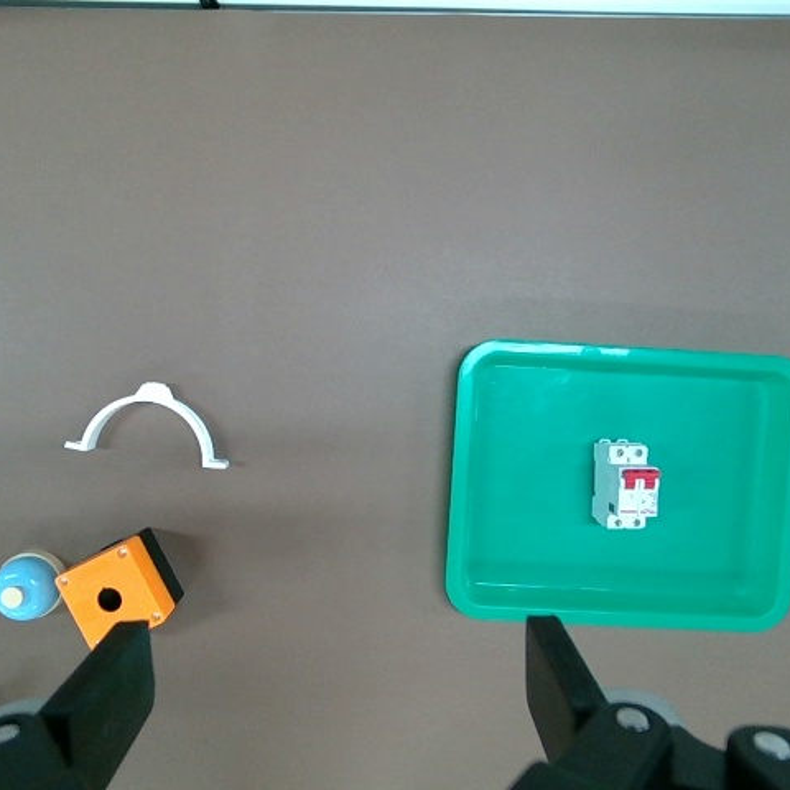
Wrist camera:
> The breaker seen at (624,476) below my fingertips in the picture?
no
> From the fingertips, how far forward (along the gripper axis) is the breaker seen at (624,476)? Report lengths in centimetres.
38.0 cm
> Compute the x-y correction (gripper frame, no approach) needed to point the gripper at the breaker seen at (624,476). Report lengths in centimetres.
22.5 cm right / 5.3 cm down
